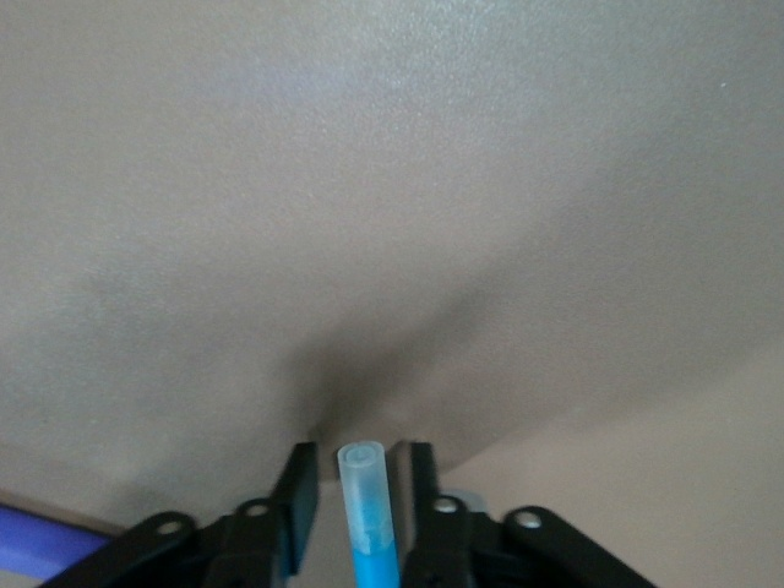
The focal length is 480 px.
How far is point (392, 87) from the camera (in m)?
0.14
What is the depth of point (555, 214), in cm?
14.7
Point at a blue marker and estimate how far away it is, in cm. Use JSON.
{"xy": [360, 459], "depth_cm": 15.4}
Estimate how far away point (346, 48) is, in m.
0.13
